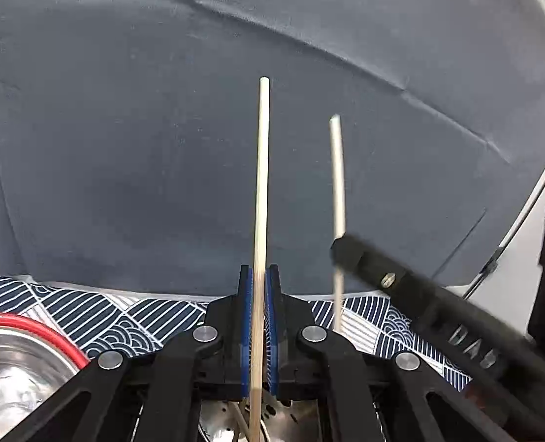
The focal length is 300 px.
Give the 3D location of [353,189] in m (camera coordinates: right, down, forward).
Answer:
(0.090, -0.035, 0.327)

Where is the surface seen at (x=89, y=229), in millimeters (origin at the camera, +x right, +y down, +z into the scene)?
(-178, 11, 258)

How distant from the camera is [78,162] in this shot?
21.3cm

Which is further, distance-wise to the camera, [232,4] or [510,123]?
[510,123]

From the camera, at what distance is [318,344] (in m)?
0.073

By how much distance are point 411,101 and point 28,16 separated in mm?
354

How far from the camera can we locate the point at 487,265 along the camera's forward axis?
2.246 feet

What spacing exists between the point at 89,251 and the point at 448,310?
0.312 m

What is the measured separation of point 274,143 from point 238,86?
0.063 m

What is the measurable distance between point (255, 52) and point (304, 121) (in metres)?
0.078

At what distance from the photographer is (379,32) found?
21.7 cm

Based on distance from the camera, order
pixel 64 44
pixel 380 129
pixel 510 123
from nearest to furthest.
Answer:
pixel 64 44 → pixel 380 129 → pixel 510 123

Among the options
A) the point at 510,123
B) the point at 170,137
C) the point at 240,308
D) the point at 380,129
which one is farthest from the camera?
the point at 510,123

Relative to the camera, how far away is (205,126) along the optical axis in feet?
0.756

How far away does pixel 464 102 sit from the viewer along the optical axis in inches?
11.64

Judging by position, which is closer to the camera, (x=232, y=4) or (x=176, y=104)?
(x=232, y=4)

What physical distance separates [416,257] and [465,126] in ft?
0.800

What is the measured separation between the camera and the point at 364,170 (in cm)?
31.3

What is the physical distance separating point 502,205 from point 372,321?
369 millimetres

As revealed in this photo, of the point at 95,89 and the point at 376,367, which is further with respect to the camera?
the point at 95,89

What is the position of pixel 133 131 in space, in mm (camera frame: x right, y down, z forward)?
(-110, -70, 213)

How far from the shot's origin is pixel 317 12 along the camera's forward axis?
0.634 ft

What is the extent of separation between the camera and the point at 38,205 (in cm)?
22.2
